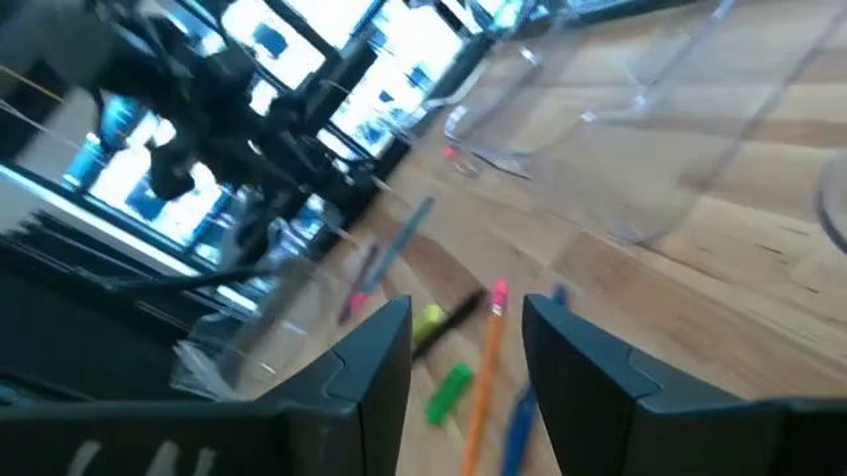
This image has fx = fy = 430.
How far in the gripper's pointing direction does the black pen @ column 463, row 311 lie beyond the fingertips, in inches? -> Roughly 9.1 in.
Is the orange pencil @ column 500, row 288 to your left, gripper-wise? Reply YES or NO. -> NO.
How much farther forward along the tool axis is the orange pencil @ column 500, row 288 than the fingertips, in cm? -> Roughly 22.1 cm.
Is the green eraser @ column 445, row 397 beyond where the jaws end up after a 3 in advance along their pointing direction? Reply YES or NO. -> YES.
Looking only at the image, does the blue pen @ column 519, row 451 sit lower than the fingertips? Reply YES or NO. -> YES.
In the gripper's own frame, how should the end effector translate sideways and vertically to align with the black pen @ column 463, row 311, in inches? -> 0.7 in to the right, 5.3 in down.
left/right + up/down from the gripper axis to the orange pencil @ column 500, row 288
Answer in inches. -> 1.8 in to the right, 4.2 in down.
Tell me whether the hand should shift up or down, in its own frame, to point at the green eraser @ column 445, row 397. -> Down.
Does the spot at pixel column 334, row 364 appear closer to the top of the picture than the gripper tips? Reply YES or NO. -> NO.
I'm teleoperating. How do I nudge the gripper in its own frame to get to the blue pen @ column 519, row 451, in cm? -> 4.2 cm to the right, 15.5 cm down, 10.0 cm forward.
